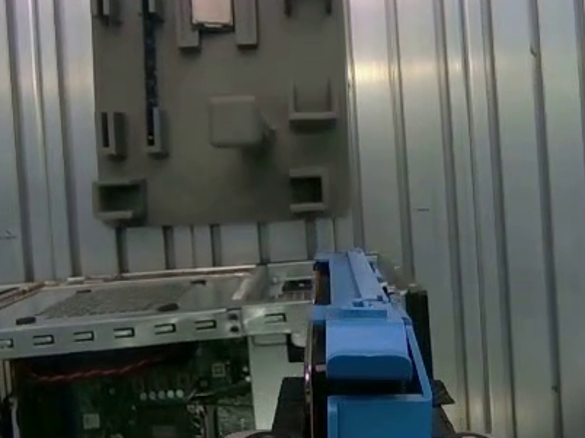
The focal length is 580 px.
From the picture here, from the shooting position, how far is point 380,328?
0.135 m

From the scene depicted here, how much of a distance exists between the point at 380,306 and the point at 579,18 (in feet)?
1.402

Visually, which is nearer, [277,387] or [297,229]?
[277,387]

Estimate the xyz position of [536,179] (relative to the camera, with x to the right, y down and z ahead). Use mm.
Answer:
(206, -33, 477)

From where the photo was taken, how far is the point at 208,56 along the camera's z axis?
1.552 feet

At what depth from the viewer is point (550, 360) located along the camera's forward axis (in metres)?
0.488

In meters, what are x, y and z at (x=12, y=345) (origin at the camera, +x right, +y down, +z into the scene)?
(-0.151, 0.068, 0.323)

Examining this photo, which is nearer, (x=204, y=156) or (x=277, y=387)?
(x=277, y=387)

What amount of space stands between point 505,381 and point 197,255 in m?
0.283

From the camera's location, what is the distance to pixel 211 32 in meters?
0.471

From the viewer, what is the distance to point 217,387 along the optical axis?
47.8 centimetres

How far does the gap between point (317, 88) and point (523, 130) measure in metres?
0.177

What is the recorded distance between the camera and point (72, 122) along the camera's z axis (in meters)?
0.490

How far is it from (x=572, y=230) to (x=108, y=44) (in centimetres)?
42.0

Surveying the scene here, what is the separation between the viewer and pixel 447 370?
492mm

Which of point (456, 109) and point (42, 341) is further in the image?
point (456, 109)

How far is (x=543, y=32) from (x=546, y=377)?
293 mm

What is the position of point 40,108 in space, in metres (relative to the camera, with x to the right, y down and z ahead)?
(-0.213, -0.094, 0.492)

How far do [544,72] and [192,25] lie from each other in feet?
0.970

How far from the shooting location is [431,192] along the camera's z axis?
48.2 cm

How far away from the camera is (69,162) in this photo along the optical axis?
49.4 cm
